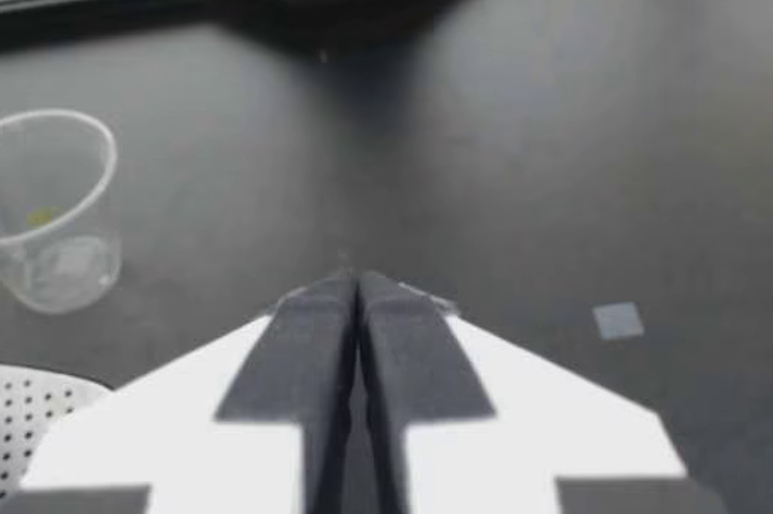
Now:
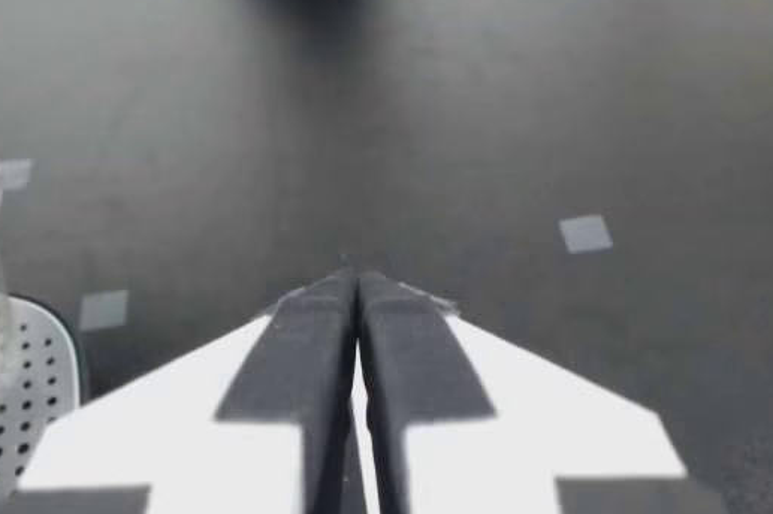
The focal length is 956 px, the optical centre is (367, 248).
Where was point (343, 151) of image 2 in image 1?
[386, 238]
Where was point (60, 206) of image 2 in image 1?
[120, 288]
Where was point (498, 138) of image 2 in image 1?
[534, 226]
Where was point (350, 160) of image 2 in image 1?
[393, 247]
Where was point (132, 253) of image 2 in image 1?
[187, 333]
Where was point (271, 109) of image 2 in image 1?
[318, 197]
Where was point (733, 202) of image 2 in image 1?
[760, 291]
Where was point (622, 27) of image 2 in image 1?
[653, 120]
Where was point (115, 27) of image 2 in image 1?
[173, 116]
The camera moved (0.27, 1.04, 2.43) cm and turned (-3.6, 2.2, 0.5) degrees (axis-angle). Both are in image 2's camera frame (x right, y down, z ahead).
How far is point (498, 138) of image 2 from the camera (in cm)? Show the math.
Match in image 1: (534, 226)
Lens distortion: small
With the camera's turn undone = (534, 226) rotated by (3.6, -2.2, -0.5) degrees = (496, 165)
Shift in y = 165 - 138 = 27 px
Pixels from centre = 165 - 248 = -83 px
Depth = (focal length × move down - pixels from centre × move ahead) / shift = (956 × 1.04 - (-83) × 2.43) / 27 = (994.24 - (-201.69)) / 27 = 1195.93 / 27 = 44.3 cm
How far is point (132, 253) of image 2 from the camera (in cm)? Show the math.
Match in image 1: (187, 333)
Lens distortion: small
With the camera's turn undone = (187, 333) rotated by (3.6, -2.2, -0.5) degrees = (150, 275)
Shift in y = 275 - 253 = 22 px
Pixels from centre = 275 - 248 = 27 px
Depth = (focal length × move down - pixels from centre × move ahead) / shift = (956 × 1.04 - 27 × 2.43) / 22 = (994.24 - 65.61) / 22 = 928.63 / 22 = 42.2 cm
